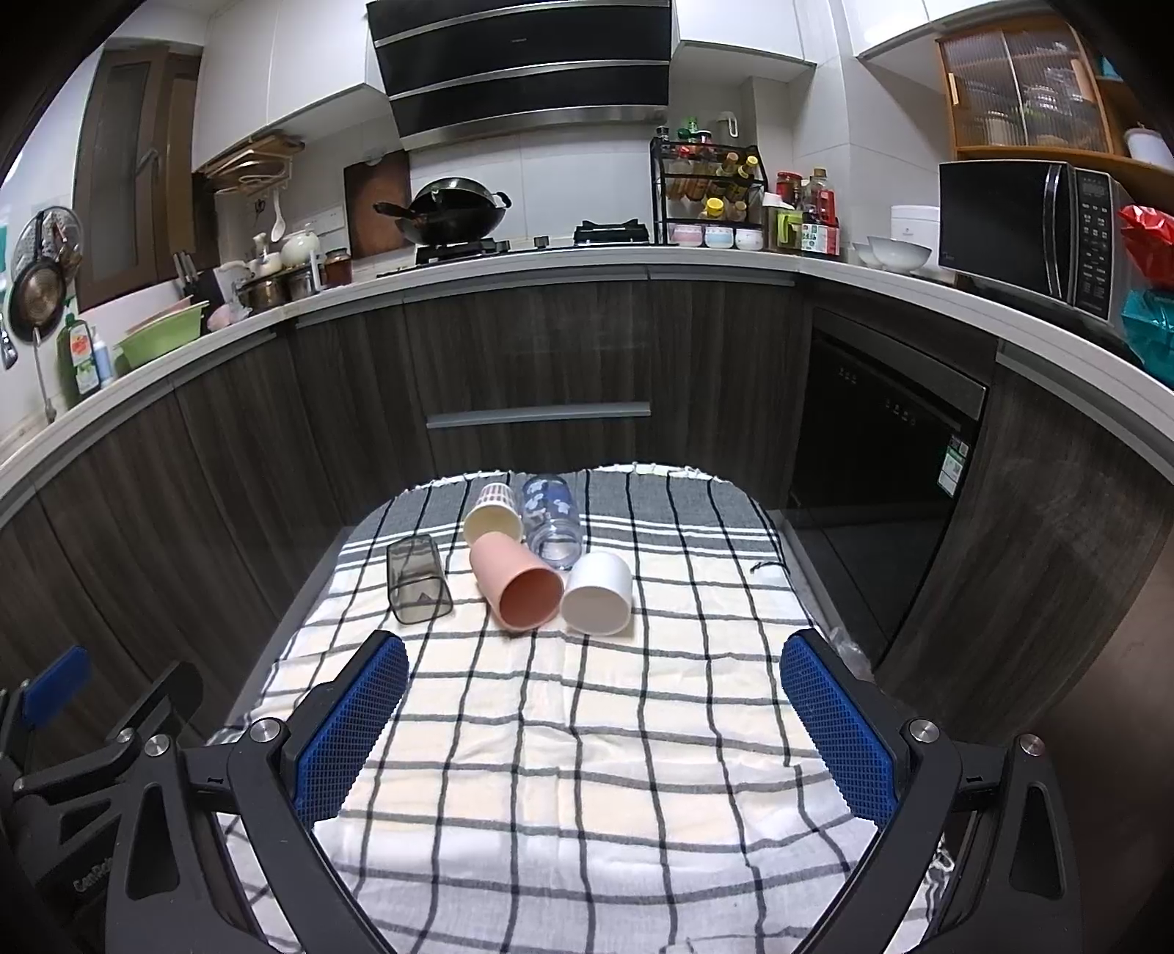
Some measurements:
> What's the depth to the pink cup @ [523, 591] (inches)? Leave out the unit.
17.6
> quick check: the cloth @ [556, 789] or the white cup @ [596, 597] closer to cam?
cloth
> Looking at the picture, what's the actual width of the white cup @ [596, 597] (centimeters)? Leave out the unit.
6.2
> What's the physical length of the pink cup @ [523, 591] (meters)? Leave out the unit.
0.112
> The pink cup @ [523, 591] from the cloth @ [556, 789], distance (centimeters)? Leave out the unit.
20.7
